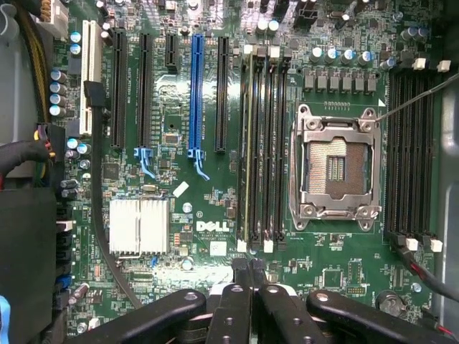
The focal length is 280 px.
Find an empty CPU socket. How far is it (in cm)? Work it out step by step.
Position in the image: (336, 167)
Edge pixels: (334, 219), (335, 117)
Span in pixels = sqrt((335 - 334)^2 + (219 - 117)^2) = 102 px
Actual span ≈ 8.3 cm
Distance from the camera = focal length * actual span / span in pixels = 280 * 8.3 / 102 = 22.8 cm
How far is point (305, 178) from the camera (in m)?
0.23
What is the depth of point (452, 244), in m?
0.23
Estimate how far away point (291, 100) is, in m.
0.23
